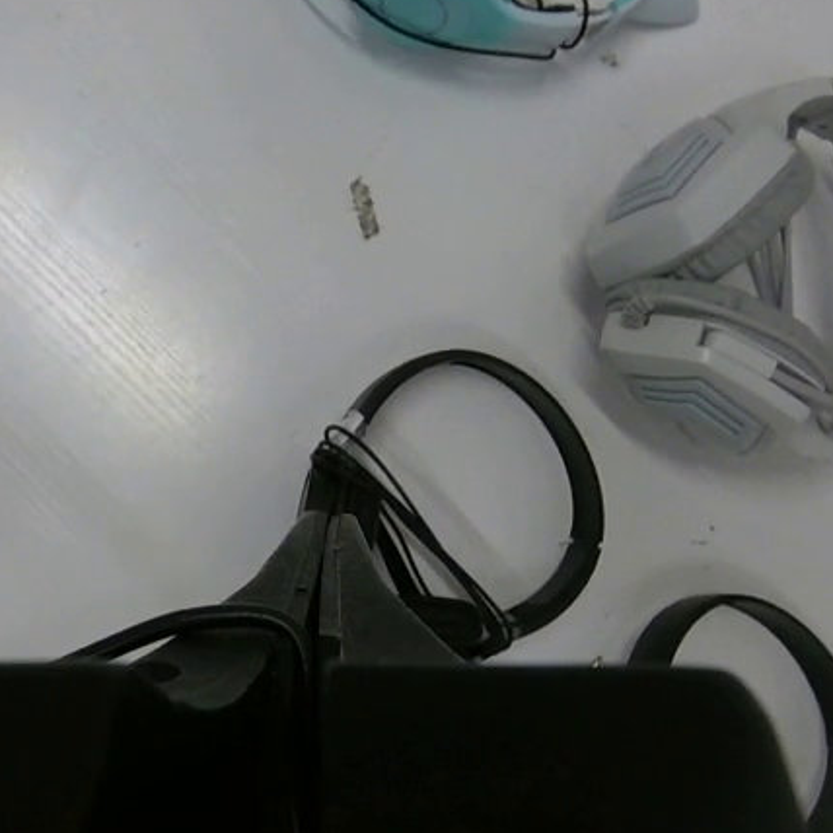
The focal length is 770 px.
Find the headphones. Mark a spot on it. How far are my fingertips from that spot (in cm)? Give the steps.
Where the fingertips would meet: at (327, 530), depth ≈ 14.9 cm
Headphones: at (723, 359), depth ≈ 32.1 cm
Ahead = object depth − fingertip depth = 32.1 − 14.9 = 17.2 cm
Right of the fingertips ≈ 16.0 cm
Down from the fingertips ≈ -5.0 cm
Total distance = √(ahead² + right² + down²) = √(17.2² + 16.0² + (-5.0)²) = 24.0 cm
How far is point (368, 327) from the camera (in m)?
0.392
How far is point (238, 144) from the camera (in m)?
0.383
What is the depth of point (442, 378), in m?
0.397
